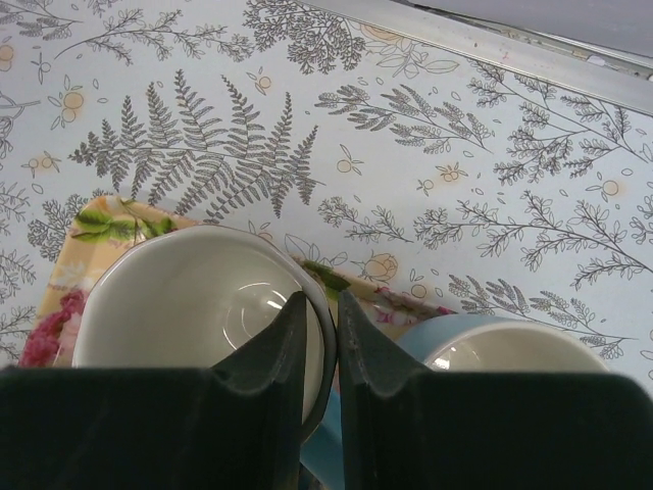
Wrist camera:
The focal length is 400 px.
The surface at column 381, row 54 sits 24.9 centimeters from the camera.
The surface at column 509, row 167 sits 24.1 centimeters from the camera.
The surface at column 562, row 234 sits 23.7 centimeters from the camera.
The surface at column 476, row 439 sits 3.0 centimeters from the camera.
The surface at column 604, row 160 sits 23.8 centimeters from the camera.
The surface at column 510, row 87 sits 24.4 centimeters from the camera.
